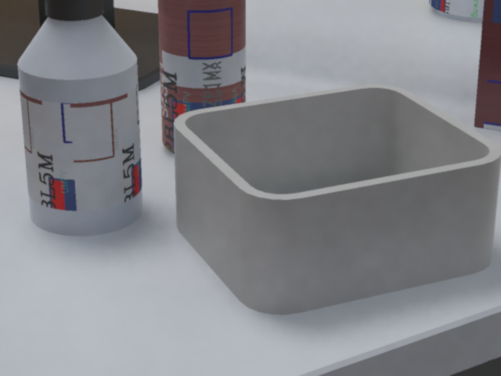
<question>Estimate the extra distance from the camera to pixel x=458, y=23 compared with the bin at x=340, y=222. Report lengths in meters. Answer in a sentence.</question>
<answer>Depth-wise, pixel x=458, y=23 exceeds the bin at x=340, y=222 by 0.452 m.</answer>
<question>Say the depth of pixel x=255, y=9. Report lengths in meters. Answer in a sentence.</question>
<answer>Pixel x=255, y=9 has a depth from the camera of 1.061 m.</answer>
<question>How much distance separates the camera from pixel x=229, y=153 (meters)? Answer in a sentence.</question>
<answer>The distance between the camera and pixel x=229, y=153 comes out to 0.673 m.</answer>
<question>Which is closest to the camera between the bottle at x=81, y=123 and pixel x=358, y=81? Answer in a sentence.</question>
<answer>Looking at the bottle at x=81, y=123 and pixel x=358, y=81, the camera sits closer to the bottle at x=81, y=123.</answer>
<question>Depth estimate for pixel x=246, y=143, please. Report lengths in meters. Answer in a sentence.</question>
<answer>The scene depth at pixel x=246, y=143 is 0.675 m.</answer>
<question>Which is closer to the camera if you compare pixel x=87, y=185 and pixel x=161, y=149? Answer in a sentence.</question>
<answer>Of pixel x=87, y=185 and pixel x=161, y=149, the camera is closer to pixel x=87, y=185.</answer>
